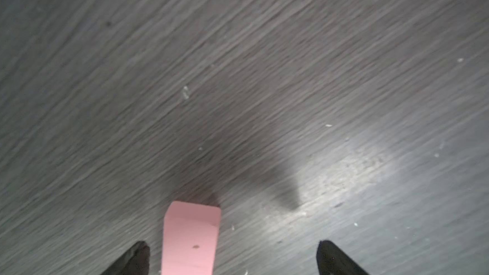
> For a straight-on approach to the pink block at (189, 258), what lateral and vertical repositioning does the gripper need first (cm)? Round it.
left 2, down 0
